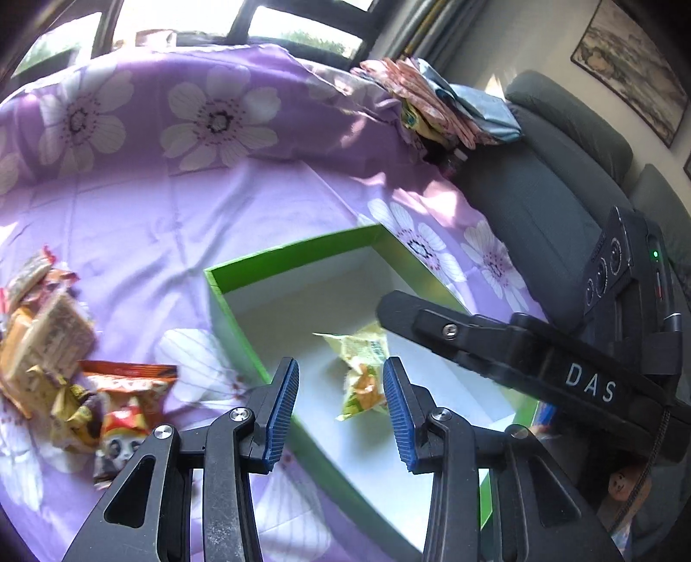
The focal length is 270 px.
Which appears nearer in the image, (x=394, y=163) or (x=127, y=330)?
(x=127, y=330)

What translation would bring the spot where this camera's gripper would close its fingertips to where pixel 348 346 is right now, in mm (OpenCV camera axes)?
(4, 6, 84)

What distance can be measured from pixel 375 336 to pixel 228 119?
47.2 cm

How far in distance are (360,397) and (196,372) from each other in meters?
0.134

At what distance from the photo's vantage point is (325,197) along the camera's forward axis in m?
0.408

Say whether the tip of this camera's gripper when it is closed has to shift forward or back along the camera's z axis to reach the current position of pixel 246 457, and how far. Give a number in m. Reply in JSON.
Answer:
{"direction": "back", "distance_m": 0.068}

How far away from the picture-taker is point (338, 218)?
388 millimetres

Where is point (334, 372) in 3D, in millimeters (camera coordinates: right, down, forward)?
(-8, 71, 237)

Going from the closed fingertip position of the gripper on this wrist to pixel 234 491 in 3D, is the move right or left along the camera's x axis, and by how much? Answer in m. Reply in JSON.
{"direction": "left", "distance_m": 0.025}

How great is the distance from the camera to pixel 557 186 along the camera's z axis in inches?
22.33

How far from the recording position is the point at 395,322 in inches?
4.40

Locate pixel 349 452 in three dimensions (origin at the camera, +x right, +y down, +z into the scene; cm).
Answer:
(0.5, 13.0, 19.4)

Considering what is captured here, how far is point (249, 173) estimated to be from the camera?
0.367m

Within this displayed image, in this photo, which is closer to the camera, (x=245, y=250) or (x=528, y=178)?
(x=245, y=250)

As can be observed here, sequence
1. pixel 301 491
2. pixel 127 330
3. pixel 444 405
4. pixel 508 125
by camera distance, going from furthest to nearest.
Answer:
pixel 508 125, pixel 444 405, pixel 127 330, pixel 301 491

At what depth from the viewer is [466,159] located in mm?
621

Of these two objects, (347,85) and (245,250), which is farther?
(347,85)

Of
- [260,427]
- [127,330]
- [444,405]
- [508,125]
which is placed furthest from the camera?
[508,125]

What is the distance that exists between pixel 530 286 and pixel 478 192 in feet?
0.979

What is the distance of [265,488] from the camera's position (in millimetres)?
151

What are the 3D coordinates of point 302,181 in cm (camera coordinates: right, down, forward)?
(-6.9, -18.9, 41.3)

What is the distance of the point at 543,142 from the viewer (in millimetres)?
586

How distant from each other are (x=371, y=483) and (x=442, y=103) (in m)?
0.785

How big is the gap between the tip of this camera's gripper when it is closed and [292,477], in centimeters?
11.3

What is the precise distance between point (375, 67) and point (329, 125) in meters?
0.330

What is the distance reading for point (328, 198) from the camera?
1.340ft

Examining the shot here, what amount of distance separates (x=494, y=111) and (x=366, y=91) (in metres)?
0.477
